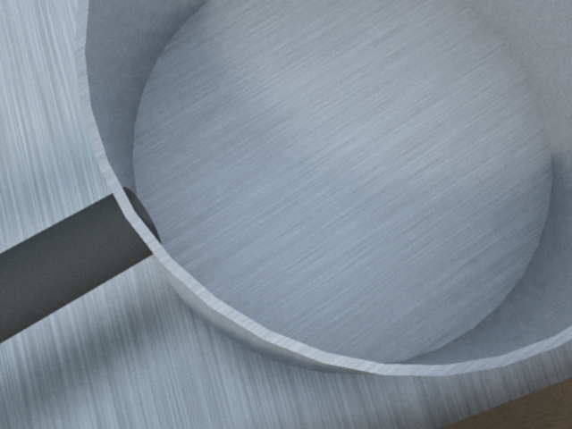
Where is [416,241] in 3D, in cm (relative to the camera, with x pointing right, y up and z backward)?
(5.7, -1.2, -34.2)

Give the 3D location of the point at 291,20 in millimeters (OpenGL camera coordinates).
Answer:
(3, 89, -360)

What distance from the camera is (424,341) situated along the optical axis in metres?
0.333

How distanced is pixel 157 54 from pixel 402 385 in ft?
0.586

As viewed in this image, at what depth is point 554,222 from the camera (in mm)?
338

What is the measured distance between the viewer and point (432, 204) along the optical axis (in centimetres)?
34.6

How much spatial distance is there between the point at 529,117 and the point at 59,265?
0.770ft

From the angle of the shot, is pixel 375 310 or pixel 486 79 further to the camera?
pixel 486 79

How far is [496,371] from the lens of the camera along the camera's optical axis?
1.105 feet

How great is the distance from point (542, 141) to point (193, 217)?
0.531ft

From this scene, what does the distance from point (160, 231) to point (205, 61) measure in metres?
0.080

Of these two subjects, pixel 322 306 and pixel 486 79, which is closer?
pixel 322 306

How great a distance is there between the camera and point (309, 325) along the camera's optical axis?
1.082ft

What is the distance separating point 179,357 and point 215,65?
12.9cm

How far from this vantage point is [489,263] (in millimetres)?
343

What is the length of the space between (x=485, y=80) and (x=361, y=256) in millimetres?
102

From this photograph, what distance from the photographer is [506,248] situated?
34.5 cm

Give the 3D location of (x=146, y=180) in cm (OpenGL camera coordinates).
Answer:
(-6.0, 1.5, -33.7)

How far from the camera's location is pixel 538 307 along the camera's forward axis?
0.283 metres

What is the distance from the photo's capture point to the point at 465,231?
34.5 cm
